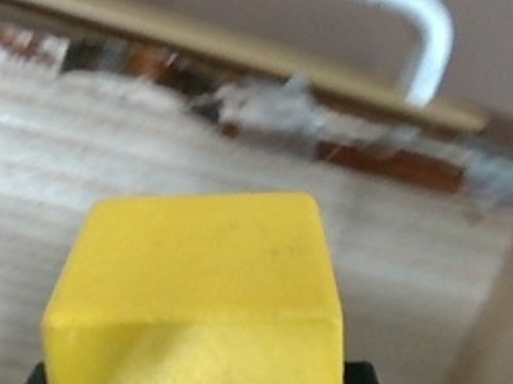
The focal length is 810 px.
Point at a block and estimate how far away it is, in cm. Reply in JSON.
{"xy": [194, 320], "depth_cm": 13.5}
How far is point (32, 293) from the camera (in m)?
0.272
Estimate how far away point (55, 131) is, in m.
0.251
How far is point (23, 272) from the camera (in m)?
0.268
